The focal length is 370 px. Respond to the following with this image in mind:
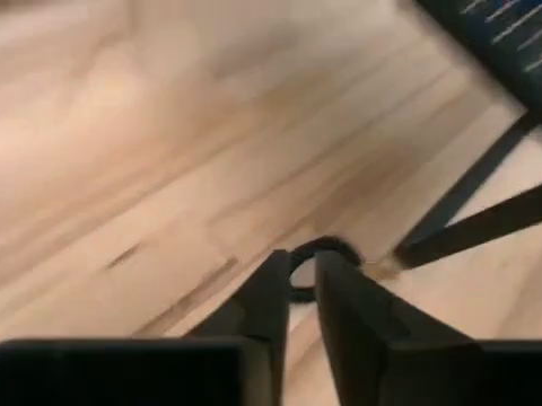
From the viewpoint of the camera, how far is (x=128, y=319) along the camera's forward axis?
18.8 centimetres

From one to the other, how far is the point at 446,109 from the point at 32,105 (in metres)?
0.313

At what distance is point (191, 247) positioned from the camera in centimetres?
21.1

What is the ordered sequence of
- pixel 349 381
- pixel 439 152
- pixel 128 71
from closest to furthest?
pixel 349 381
pixel 128 71
pixel 439 152

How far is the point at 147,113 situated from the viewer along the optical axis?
9.42 inches

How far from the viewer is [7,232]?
0.621ft

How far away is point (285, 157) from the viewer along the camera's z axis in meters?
0.253

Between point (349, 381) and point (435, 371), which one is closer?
point (435, 371)

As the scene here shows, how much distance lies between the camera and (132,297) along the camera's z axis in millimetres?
192

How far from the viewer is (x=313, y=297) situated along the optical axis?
217 millimetres

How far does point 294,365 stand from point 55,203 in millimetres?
160

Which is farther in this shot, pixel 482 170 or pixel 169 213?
pixel 482 170

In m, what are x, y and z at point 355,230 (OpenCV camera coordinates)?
(0.056, 0.018, 0.244)

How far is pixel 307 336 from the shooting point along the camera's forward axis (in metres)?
0.208

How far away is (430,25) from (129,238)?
17.8 centimetres

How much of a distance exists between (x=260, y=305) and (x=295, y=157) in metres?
0.193

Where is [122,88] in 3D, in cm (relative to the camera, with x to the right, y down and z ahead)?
(-9.8, -7.6, 24.2)
